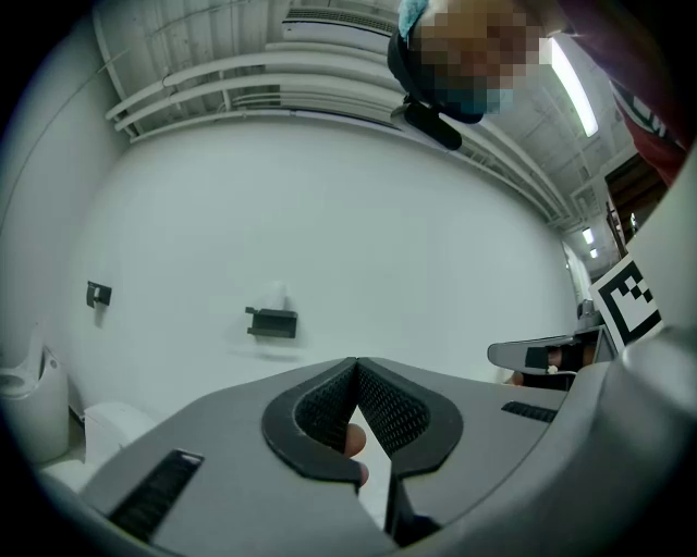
> Which is more close to camera, the plain white wall seen at <328, 219> or the small dark bracket seen at <273, 323>?
The small dark bracket
> Which one is closer to the lens, the surface at <252, 276> or the surface at <447, 294>, in this image?
The surface at <252, 276>
> Kindly provide the distance between the plain white wall seen at <328, 219> and the small dark bracket seen at <273, 323>.
19.9 inches
> Distance from camera to the surface at <496, 338>: does it exceed 18 inches?
Yes
> What's the z-distance of the surface at <293, 363> from the camera?
20.8 inches
> At what distance from the camera does the surface at <379, 247> appear?
29.6 inches
> Please tell me the depth of the surface at <400, 339> as seen from the camera.
25.3 inches
> What's the camera's distance to the surface at <374, 140>?
41.2 inches
